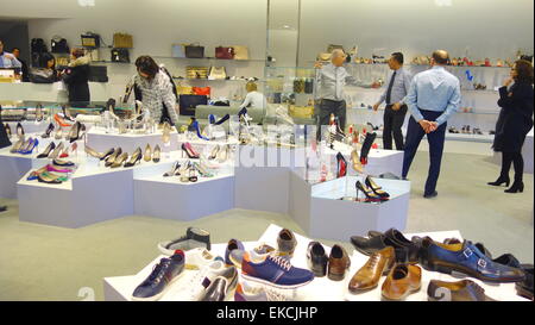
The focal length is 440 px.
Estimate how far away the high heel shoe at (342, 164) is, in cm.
404.7
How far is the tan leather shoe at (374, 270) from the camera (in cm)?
202.0
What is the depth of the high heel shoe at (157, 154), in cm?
462.9
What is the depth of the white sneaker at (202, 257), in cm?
224.2
